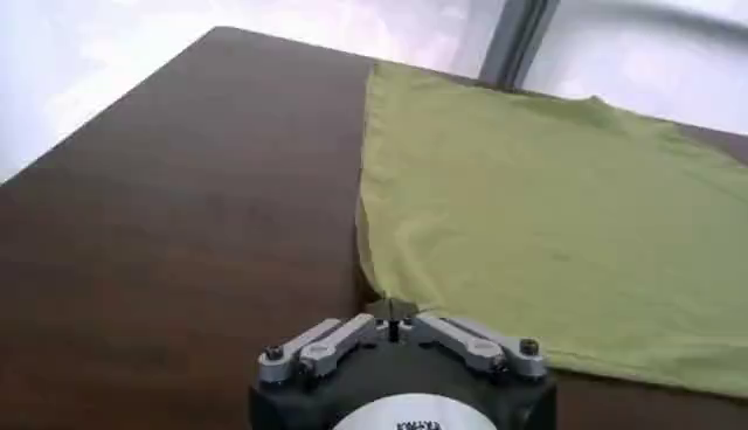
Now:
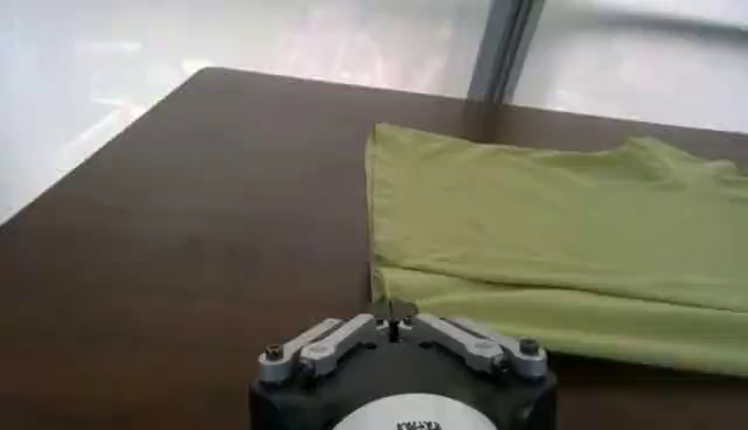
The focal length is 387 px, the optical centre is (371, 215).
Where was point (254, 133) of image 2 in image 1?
[268, 98]
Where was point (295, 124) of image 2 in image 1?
[308, 92]
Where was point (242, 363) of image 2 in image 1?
[264, 315]
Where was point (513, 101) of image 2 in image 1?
[520, 87]
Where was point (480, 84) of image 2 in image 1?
[492, 68]
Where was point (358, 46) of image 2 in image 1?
[371, 18]
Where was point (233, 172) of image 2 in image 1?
[249, 134]
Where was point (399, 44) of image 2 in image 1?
[412, 20]
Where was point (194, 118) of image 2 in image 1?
[208, 78]
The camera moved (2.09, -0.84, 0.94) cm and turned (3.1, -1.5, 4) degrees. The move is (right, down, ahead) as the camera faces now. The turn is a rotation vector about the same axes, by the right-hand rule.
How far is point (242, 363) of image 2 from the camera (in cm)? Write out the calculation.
Match in image 1: (264, 315)
Lens distortion: small
Without the rotation = (264, 315) rotated by (-3.1, 1.5, -4) degrees = (281, 344)
Shift in x = 281 − 242 = 39 px
Pixels from centre = 281 − 371 = -90 px
Depth = (focal length × move right − pixels from centre × move ahead) ÷ shift = (387 × 2.09 − (-90) × 0.94) ÷ 39 = (808.83 − (-84.6)) ÷ 39 = 893.43 ÷ 39 = 22.9 cm
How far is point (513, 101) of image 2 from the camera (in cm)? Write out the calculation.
Match in image 1: (520, 87)
Lens distortion: small
Without the rotation = (520, 87) rotated by (-3.1, 1.5, -4) degrees = (521, 98)
Shift in x = 521 − 513 = 8 px, too small to triangulate
Depth ≈ 85.8 cm
